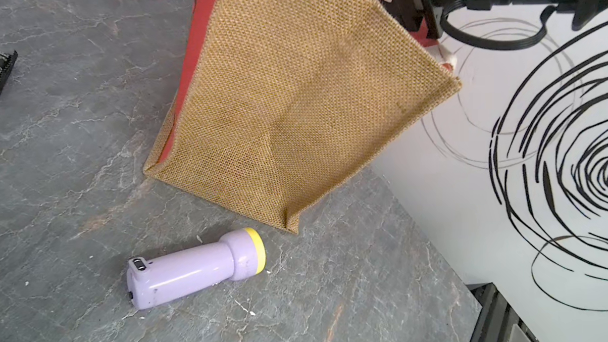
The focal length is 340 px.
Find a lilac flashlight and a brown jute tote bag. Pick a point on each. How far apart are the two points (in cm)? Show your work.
Lilac flashlight: at (164, 279), depth: about 28.0 cm
Brown jute tote bag: at (309, 79), depth: about 29.0 cm
Difference in the image plane: about 19.8 cm
Depth difference = 29.0 - 28.0 = 1.0 cm
Distance = sqrt(difference in the image plane^2 + depth difference^2) = sqrt(19.8^2 + 1.0^2) = 19.8 cm
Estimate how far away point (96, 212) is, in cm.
31.2
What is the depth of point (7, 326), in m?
0.243
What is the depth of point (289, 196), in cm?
39.5
